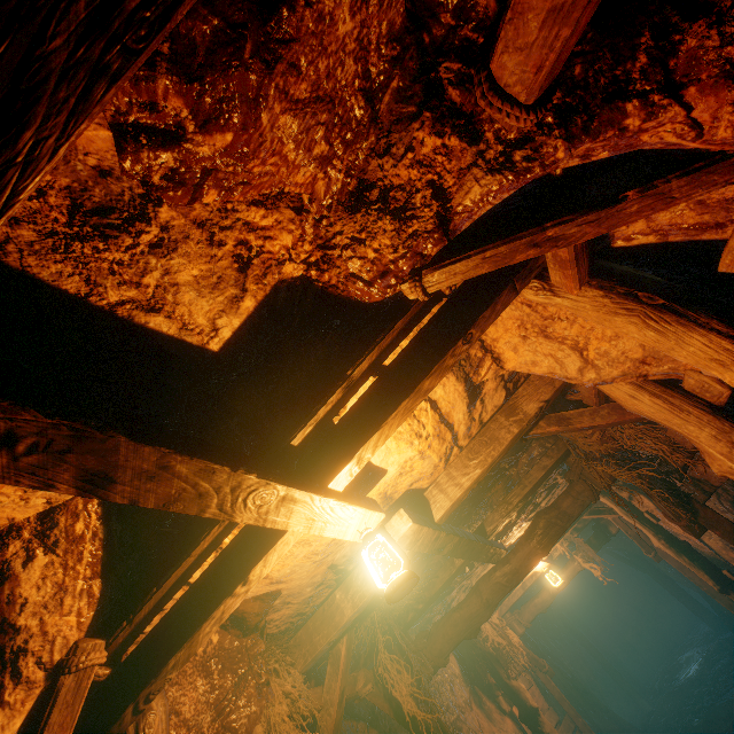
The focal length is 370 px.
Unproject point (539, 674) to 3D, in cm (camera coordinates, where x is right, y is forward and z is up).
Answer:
(425, 903, -758)

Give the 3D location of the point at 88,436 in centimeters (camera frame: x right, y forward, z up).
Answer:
(-90, 118, -22)

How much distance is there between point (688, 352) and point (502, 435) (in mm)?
1823

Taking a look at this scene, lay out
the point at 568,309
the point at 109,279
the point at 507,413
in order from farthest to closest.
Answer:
the point at 507,413
the point at 568,309
the point at 109,279

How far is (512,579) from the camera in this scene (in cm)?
499

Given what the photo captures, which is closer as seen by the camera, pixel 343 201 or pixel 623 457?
pixel 343 201

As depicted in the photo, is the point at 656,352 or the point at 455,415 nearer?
the point at 656,352

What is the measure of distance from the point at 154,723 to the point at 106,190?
10.7ft

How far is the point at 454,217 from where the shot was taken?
162 cm

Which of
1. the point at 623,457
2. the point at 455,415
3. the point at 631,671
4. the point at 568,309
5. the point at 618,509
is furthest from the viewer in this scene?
the point at 631,671

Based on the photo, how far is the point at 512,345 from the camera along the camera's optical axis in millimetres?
3027

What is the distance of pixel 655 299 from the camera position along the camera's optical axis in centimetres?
185

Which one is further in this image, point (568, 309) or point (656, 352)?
point (656, 352)

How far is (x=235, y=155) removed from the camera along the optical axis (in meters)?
1.30

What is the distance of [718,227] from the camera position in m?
1.71

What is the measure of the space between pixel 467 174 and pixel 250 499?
1.73 metres

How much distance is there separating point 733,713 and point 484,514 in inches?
371

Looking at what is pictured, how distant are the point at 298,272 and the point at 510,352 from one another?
200 cm

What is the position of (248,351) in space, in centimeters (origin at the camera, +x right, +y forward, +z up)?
(-64, 198, 8)

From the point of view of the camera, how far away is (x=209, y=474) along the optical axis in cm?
154

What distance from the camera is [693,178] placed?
4.56 feet

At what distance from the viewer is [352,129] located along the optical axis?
152cm

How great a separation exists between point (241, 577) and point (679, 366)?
10.1 feet
